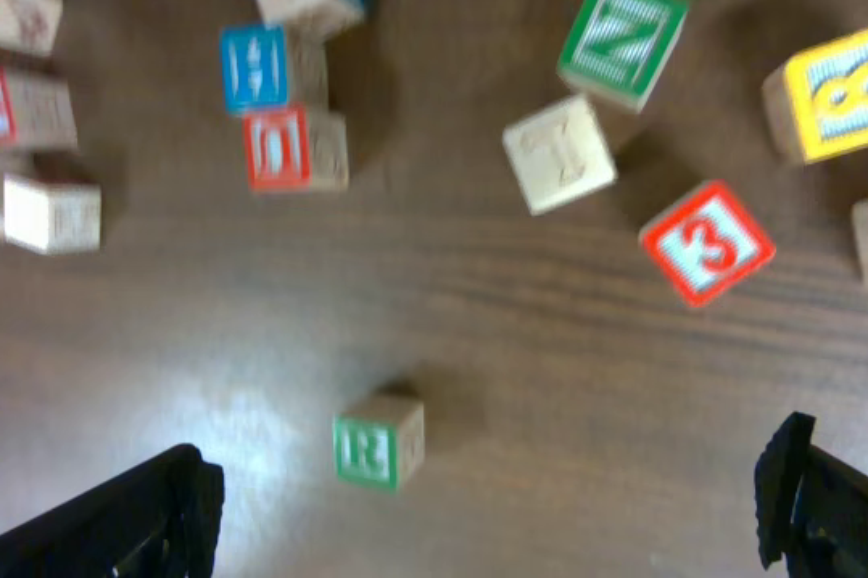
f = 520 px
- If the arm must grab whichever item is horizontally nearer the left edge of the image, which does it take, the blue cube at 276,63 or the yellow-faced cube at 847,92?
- The blue cube.
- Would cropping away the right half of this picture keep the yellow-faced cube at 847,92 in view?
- No.
